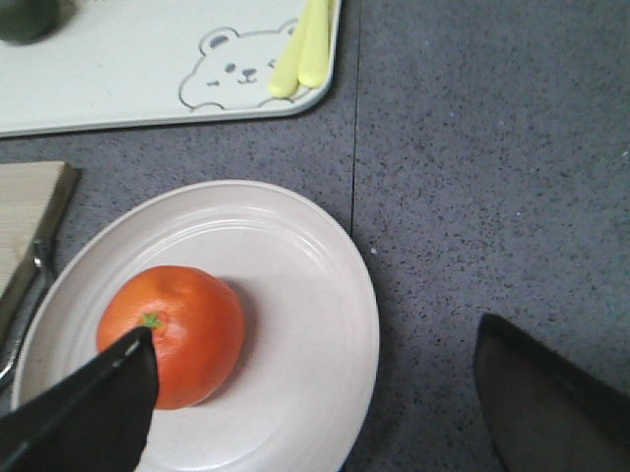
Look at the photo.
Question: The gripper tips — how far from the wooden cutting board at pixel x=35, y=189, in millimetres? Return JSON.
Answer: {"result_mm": 316}

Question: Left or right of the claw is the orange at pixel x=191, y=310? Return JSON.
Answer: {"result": "left"}

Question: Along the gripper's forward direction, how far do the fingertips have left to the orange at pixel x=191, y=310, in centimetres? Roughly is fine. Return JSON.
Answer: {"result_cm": 10}

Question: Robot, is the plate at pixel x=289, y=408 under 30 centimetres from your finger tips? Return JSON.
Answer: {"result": true}

